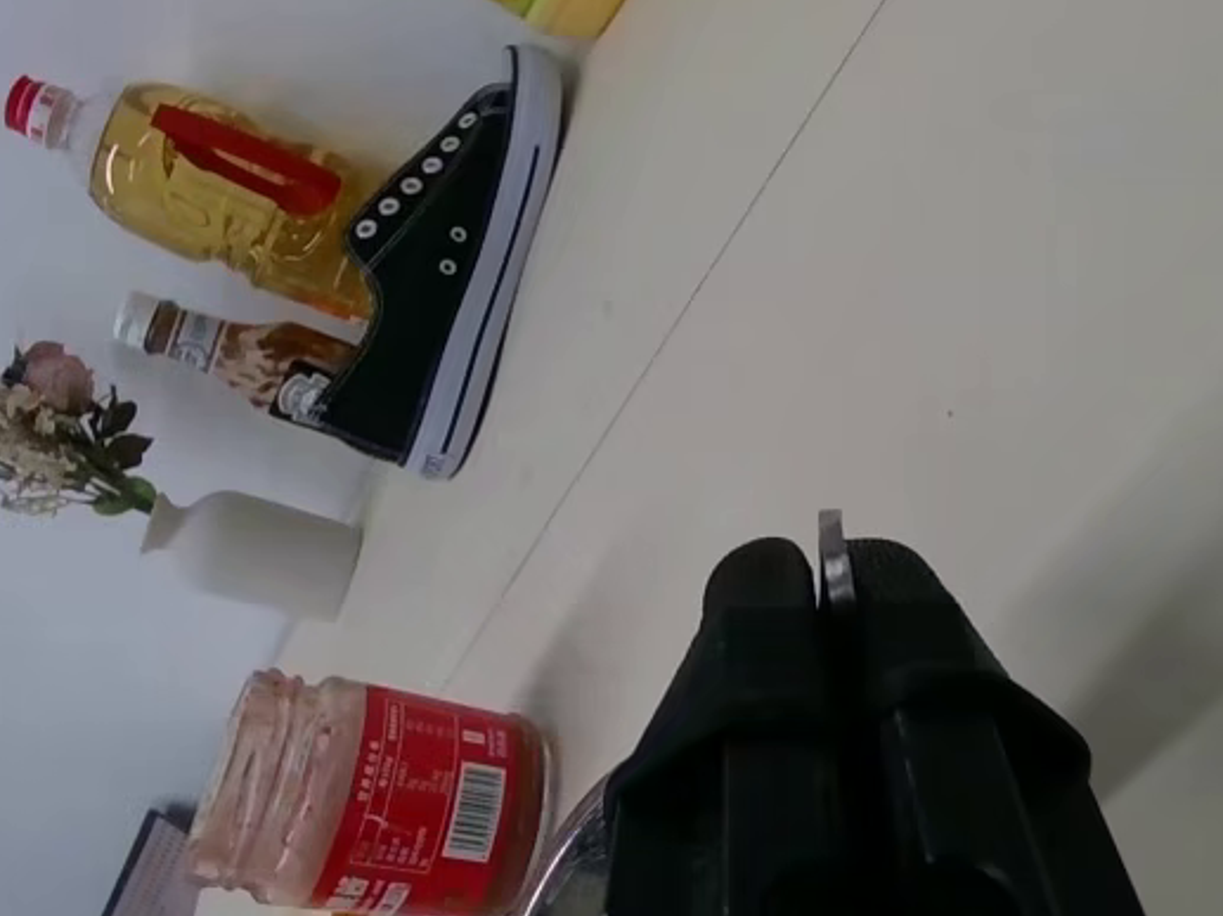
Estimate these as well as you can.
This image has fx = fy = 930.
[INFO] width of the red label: 42mm
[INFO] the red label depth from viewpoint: 232mm
